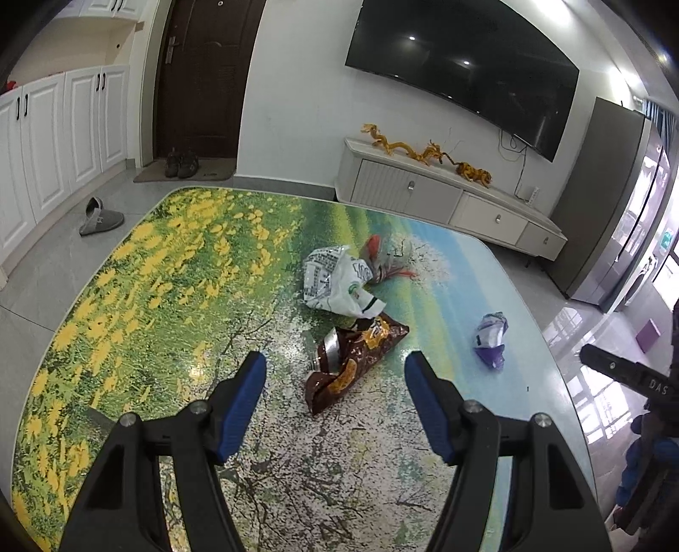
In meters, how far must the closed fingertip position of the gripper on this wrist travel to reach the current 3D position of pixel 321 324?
0.097

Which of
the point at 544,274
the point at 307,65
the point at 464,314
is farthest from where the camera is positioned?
the point at 544,274

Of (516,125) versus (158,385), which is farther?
(516,125)

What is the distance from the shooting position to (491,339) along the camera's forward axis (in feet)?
0.742

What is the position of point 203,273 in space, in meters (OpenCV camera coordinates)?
(-0.134, -0.013, 0.239)

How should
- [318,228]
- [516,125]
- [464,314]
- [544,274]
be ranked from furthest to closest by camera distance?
[544,274] → [516,125] → [318,228] → [464,314]

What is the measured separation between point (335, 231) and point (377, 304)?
0.178 meters

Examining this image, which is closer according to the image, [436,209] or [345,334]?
[345,334]

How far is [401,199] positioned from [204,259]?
1.157 meters

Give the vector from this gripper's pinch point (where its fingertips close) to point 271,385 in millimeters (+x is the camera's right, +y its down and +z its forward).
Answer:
(-46, 36, 43)

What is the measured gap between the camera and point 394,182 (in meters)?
1.162

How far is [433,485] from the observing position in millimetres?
135

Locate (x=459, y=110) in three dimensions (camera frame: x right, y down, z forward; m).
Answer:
(0.717, -1.024, 1.133)

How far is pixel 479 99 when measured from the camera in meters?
1.027

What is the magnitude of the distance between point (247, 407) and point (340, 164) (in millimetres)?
1489

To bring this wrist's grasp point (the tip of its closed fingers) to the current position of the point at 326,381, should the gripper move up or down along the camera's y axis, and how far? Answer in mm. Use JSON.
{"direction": "down", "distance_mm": 28}

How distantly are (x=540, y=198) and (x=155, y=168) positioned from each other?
304.1 centimetres

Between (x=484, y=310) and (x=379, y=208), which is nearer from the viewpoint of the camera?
(x=484, y=310)

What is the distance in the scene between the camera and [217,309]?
0.212 metres

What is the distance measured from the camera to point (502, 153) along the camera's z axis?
1305mm

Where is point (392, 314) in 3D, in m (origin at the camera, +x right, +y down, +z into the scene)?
(0.056, 0.028, 0.256)

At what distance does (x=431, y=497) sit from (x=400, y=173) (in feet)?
4.064

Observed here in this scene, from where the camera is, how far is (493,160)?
1345 millimetres

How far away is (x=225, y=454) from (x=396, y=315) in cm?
21.8

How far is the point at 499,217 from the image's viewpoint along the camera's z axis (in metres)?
1.324

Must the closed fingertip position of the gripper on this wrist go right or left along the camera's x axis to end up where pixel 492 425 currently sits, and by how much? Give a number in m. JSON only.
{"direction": "right", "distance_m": 0.048}

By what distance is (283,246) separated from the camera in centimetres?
29.9
